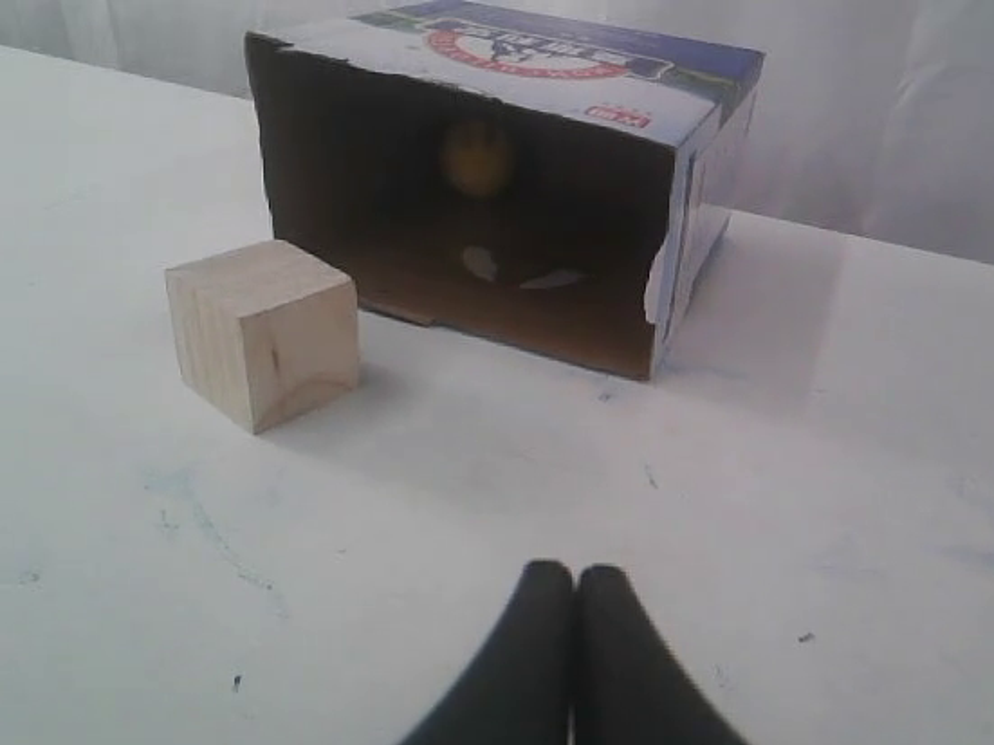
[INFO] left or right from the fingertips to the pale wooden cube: left
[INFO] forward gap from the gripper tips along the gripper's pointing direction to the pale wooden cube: 27.5 centimetres
